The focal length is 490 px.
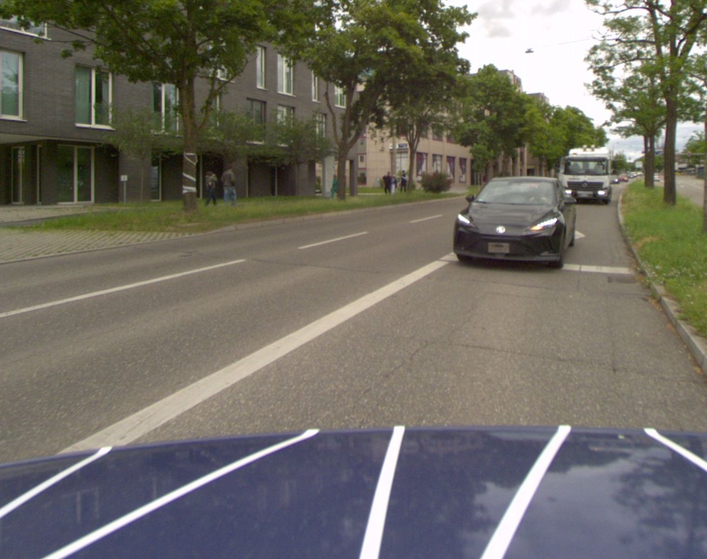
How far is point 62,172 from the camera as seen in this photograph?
22.8m

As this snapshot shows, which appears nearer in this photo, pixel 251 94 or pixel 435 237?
pixel 435 237

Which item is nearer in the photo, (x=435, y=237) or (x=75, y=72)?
(x=435, y=237)

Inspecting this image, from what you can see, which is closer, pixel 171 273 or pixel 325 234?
pixel 171 273

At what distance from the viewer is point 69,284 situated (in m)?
7.67

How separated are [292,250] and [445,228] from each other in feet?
20.6

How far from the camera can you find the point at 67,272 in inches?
341

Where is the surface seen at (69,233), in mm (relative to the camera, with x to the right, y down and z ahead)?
(-7154, -1275, 13280)

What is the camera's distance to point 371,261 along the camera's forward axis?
936cm

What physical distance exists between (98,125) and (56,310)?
18888 millimetres

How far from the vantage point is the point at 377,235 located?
12.9 metres

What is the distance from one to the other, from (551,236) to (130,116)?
58.8ft

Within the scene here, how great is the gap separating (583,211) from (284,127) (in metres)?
16.9

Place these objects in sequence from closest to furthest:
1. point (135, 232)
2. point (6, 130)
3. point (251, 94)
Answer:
point (135, 232)
point (6, 130)
point (251, 94)

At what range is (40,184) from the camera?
2297 centimetres

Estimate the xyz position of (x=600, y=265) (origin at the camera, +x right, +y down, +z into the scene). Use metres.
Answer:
(4.82, -0.25, 9.16)

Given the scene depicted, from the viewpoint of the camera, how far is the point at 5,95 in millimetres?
19260

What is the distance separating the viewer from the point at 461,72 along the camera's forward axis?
21.1 meters

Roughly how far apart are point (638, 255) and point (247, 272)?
738cm

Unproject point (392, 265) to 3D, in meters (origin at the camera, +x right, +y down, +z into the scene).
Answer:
(0.75, -0.27, 8.91)

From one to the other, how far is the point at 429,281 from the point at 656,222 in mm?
10267

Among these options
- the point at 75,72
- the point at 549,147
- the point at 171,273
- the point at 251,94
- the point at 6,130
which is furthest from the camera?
the point at 549,147

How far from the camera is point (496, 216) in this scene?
8903 mm
